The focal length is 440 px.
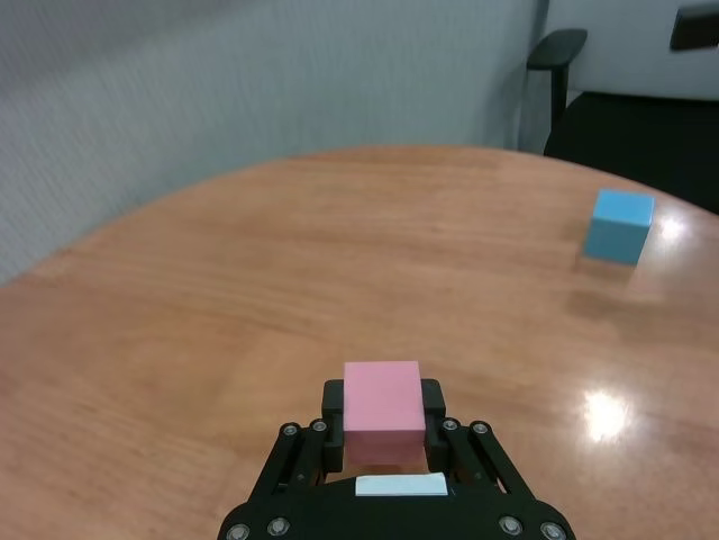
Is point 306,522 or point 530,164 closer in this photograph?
point 306,522

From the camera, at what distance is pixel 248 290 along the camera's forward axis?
302 mm

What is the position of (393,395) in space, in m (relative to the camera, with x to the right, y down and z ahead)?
(0.015, 0.045, 0.164)

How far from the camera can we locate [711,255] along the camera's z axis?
0.256 meters

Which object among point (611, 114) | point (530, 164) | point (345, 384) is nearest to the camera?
point (345, 384)

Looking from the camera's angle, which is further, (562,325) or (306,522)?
(562,325)

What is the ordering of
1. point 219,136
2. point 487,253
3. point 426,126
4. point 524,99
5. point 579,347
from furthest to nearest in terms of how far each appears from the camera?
point 524,99 > point 426,126 > point 219,136 > point 487,253 > point 579,347

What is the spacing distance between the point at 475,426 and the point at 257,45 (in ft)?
1.554

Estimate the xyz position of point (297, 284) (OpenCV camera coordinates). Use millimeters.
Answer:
(-39, 6, 298)

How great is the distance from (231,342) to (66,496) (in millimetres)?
110

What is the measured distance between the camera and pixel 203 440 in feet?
0.736

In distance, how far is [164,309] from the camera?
30.3cm

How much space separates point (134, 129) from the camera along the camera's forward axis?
40.5 centimetres

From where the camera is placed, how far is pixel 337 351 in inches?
9.90

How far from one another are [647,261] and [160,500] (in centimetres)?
29.5

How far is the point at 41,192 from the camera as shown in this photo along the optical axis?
1.181 ft

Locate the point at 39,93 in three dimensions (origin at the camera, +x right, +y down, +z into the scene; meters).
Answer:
(-0.244, -0.140, 0.339)

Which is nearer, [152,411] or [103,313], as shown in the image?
[152,411]

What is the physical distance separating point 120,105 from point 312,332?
0.287 metres

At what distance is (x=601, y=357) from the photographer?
221 millimetres

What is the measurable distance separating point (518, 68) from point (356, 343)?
1097 millimetres

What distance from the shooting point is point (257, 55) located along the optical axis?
1.595 feet

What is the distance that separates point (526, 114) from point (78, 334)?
125.6cm
